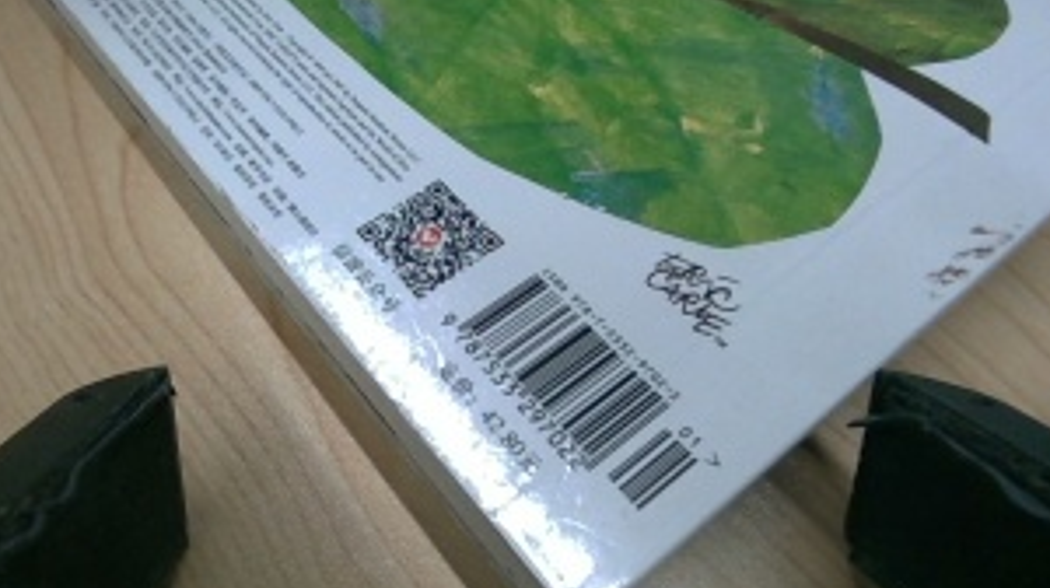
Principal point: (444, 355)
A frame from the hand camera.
**so where's the book relative to the camera? x, y, z please, in millimeters, axes x right, y down, z forward.**
(24, -27, 109)

**In the camera's frame, with x right, y down, z forward, what is the (x, y, z) position of the QR code in millimeters?**
(-2, -16, 104)

**camera frame is x right, y down, z forward. where is the barcode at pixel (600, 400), in millimeters?**
(19, 6, 94)

